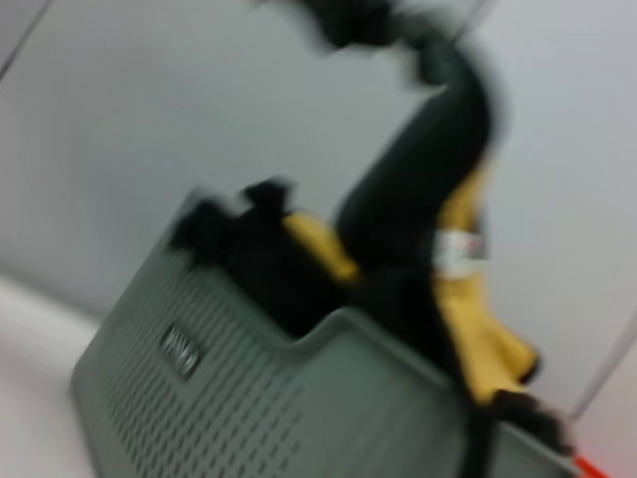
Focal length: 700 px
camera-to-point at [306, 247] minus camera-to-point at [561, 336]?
around -96 mm
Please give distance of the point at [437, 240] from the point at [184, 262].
around 208 mm
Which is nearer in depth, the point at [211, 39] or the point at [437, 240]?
the point at [437, 240]
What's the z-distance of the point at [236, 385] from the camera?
around 402 mm
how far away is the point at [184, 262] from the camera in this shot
around 501 mm
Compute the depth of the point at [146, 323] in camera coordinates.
around 504 mm
